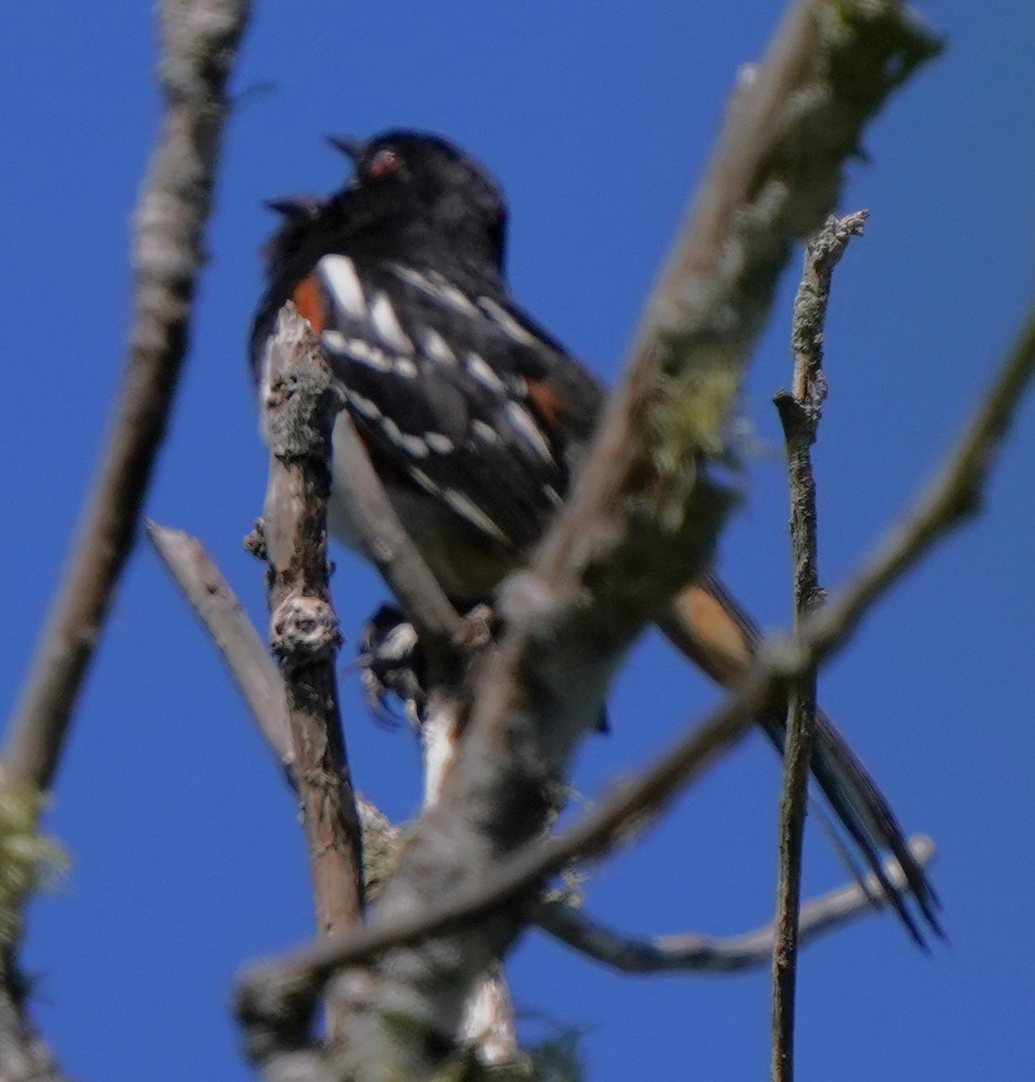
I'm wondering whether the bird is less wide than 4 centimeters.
no
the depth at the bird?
Looks like 52.3 centimeters.
